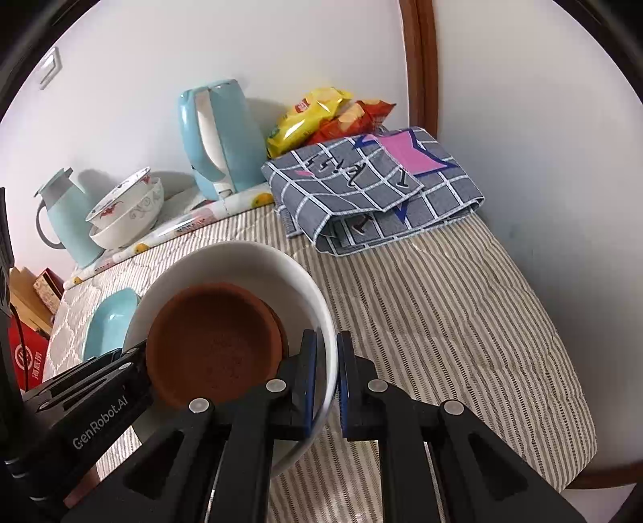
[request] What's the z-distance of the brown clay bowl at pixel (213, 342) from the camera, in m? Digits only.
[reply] 0.123
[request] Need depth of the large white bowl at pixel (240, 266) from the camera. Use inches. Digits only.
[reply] 5.2
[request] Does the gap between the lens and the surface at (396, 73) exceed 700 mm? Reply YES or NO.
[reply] NO.
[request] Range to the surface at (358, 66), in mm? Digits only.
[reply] 391
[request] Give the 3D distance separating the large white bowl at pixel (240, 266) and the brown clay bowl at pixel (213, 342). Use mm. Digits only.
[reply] 46
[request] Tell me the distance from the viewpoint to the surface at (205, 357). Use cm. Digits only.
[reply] 11.8
